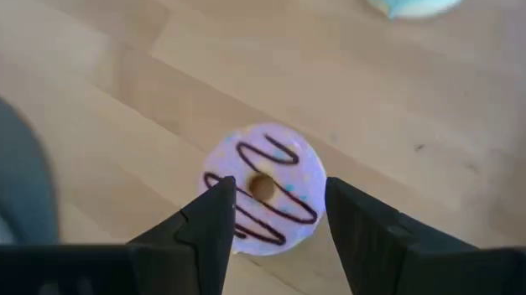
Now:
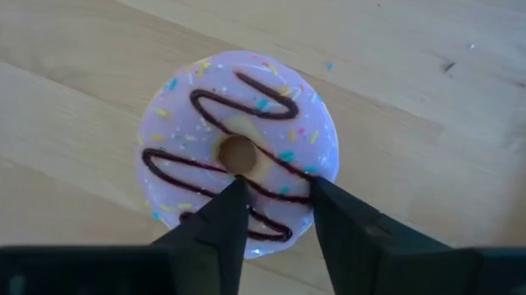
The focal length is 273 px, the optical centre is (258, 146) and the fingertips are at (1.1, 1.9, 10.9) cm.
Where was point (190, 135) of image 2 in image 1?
[233, 168]
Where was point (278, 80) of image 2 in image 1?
[289, 141]
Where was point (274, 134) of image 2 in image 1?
[283, 173]
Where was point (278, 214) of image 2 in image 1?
[278, 225]
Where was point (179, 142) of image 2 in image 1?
[226, 171]
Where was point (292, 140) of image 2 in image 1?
[293, 178]
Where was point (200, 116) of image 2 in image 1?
[240, 158]
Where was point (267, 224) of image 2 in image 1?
[269, 230]
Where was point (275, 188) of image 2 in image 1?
[279, 207]
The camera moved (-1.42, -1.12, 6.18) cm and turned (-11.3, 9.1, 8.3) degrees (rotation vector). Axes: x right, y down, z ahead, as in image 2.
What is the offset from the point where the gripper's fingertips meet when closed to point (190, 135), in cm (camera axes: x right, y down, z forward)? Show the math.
Match in image 1: (233, 168)
Lens distortion: small
With the camera's turn undone = (233, 168) rotated by (11.3, -9.1, -8.3) degrees = (188, 121)
Parallax in y = 121 - 135 = -14 px
Pixels from centre = 121 - 146 = -25 px
Depth = (focal length · move down - pixels from centre · move ahead) / parallax = (273 · (-1.12) - (-25) · 6.18) / (-14) = (-305.76 - (-154.5)) / (-14) = -151.26 / (-14) = 10.8 cm
Right of the camera = (x - centre x) · depth / focal length = (190 - 258) · 10.8 / 273 = -2.7 cm
Down from the camera = (y - centre y) · depth / focal length = (135 - 146) · 10.8 / 273 = -0.4 cm
Offset = (right, down, depth) - fingertips = (-2.7, -0.4, 10.8) - (1.1, 1.9, 10.9) = (-3.8, -2.3, -0.1) cm
Would the fingertips close on that exact spot? no
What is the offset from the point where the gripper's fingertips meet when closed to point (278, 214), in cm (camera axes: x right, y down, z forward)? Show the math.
Match in image 1: (278, 225)
Lens distortion: small
With the camera's turn undone = (278, 225) rotated by (11.3, -9.1, -8.3) degrees = (242, 169)
Parallax in y = 169 - 214 = -45 px
Pixels from centre = 169 - 146 = 23 px
Depth = (focal length · move down - pixels from centre · move ahead) / parallax = (273 · (-1.12) - 23 · 6.18) / (-45) = (-305.76 - 142.14) / (-45) = -447.9 / (-45) = 10.0 cm
Right of the camera = (x - centre x) · depth / focal length = (278 - 258) · 10.0 / 273 = 0.7 cm
Down from the camera = (y - centre y) · depth / focal length = (214 - 146) · 10.0 / 273 = 2.5 cm
Offset = (right, down, depth) - fingertips = (0.7, 2.5, 10.0) - (1.1, 1.9, 10.9) = (-0.4, 0.6, -0.9) cm
Would the fingertips close on that exact spot? yes
